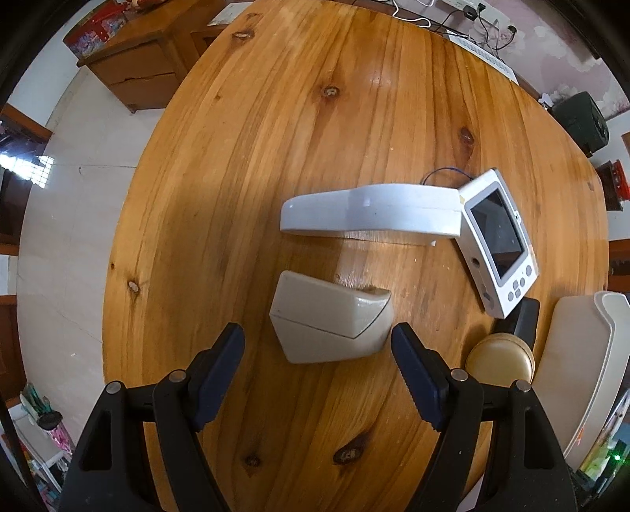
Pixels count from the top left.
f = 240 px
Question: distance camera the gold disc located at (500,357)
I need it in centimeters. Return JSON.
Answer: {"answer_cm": 11.1}

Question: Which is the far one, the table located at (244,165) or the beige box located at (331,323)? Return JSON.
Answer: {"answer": "table"}

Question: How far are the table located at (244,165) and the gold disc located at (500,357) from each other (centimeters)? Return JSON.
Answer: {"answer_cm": 20.0}

